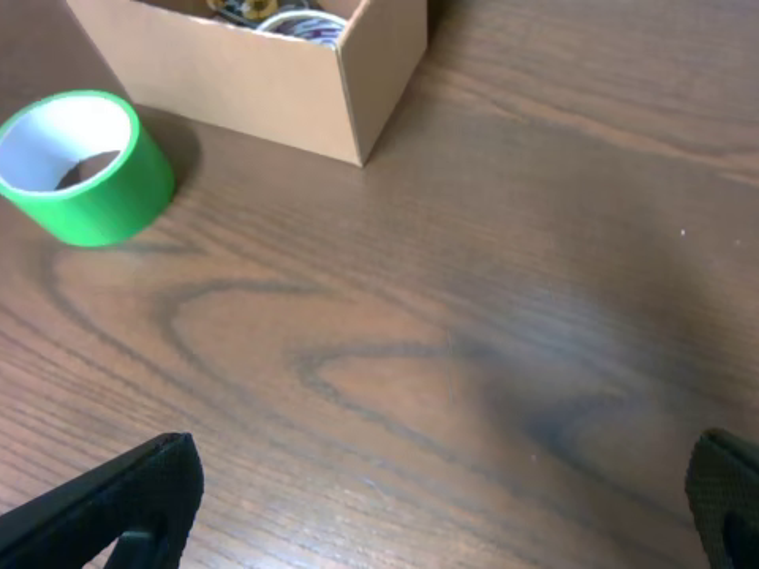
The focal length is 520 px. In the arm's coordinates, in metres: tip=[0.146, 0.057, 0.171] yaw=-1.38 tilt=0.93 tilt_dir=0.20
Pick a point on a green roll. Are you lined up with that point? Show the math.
Green roll: pixel (78, 125)
Going straight down, the gripper lands at: (443, 529)
Offset right in the image ~ -0.246 m
Offset up in the image ~ 0.237 m
Image right, in the arm's axes = (cos(yaw), sin(yaw)) = (cos(-1.38), sin(-1.38)) = (0.190, -0.982)
Image up, in the arm's axes = (-sin(yaw), cos(yaw)) = (0.982, 0.190)
Move = offset right * image right + offset up * image up = -0.246 * (0.190, -0.982) + 0.237 * (0.982, 0.190) = (0.186, 0.287) m
Goal = tip + move = (0.146, 0.057) + (0.186, 0.287) = (0.332, 0.344) m
Length of the move = sqrt(0.186**2 + 0.287**2) = 0.342 m
Lined up (within 0.02 m)? 0.342 >= 0.02, so no
